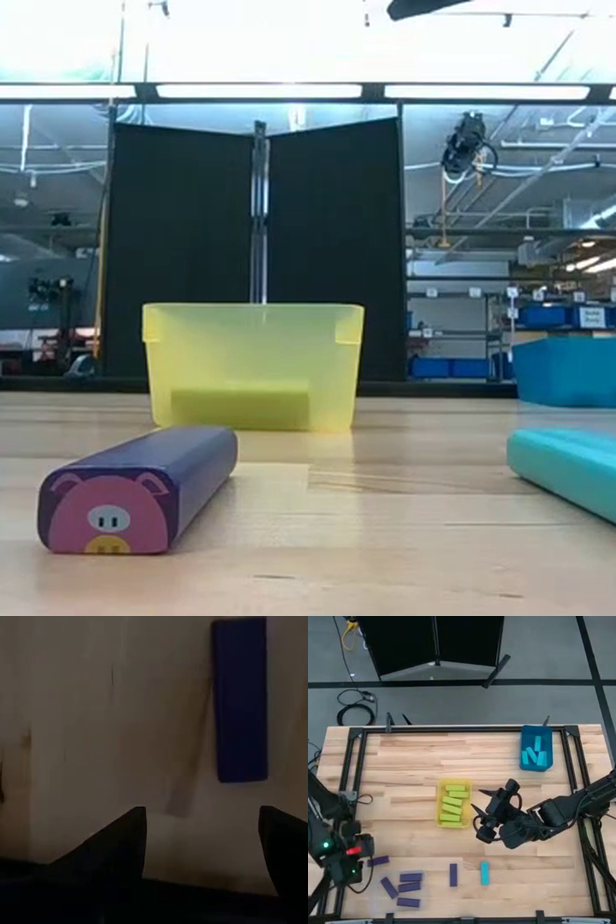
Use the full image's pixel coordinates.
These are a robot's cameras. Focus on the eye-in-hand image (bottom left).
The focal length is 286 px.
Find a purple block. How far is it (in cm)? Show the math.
Position in the image: (242, 699)
Edges: (213, 699), (266, 699)
Span in the image = 266 - 213 = 53 px
True span: about 2.6 cm
Distance from the camera = focal length * true span / span in the image = 286 * 2.6 / 53 = 14.0 cm
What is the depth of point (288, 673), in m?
0.146
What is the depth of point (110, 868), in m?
0.067
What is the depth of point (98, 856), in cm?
6.6
